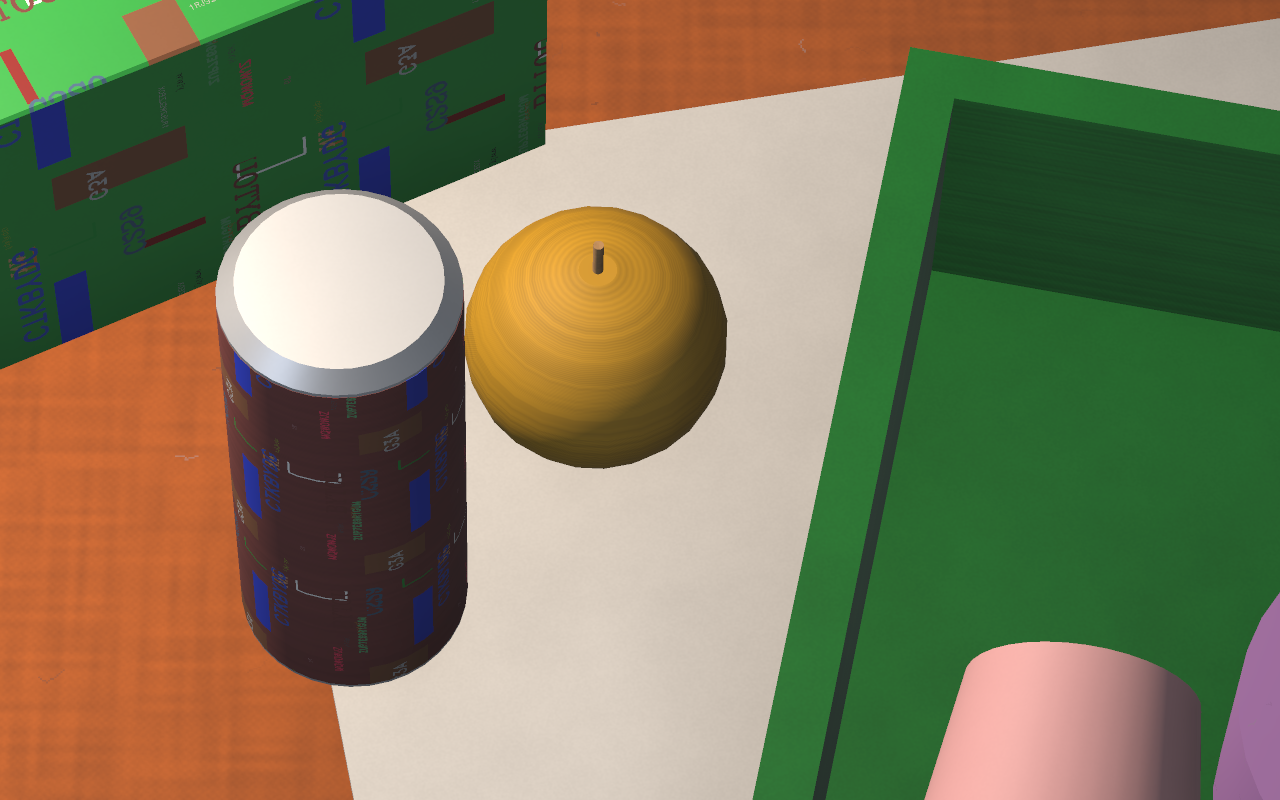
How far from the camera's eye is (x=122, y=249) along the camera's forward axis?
1.18 meters

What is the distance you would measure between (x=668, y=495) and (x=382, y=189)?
0.11m

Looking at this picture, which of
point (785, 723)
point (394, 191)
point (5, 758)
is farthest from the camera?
point (394, 191)

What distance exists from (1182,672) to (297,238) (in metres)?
0.24

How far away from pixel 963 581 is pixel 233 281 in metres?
0.21

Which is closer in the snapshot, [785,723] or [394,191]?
[785,723]

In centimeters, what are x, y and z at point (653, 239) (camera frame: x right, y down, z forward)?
(0.3, -3.8, 115.1)

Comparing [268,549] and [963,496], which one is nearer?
[268,549]

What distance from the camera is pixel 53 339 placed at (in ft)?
3.91

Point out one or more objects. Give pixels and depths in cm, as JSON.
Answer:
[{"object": "can", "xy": [346, 433], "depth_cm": 104.8}]

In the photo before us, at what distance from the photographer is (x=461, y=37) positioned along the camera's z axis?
3.853 ft

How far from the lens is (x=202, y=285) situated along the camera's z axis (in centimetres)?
120.4

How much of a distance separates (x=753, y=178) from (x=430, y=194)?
8.1 cm

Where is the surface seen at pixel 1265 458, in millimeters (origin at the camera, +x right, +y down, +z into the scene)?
(151, 14, 1182)

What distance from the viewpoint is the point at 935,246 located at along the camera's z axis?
120.1cm

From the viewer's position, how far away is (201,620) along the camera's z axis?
115.7 centimetres

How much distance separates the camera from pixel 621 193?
4.014 ft

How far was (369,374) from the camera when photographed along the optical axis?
1035mm
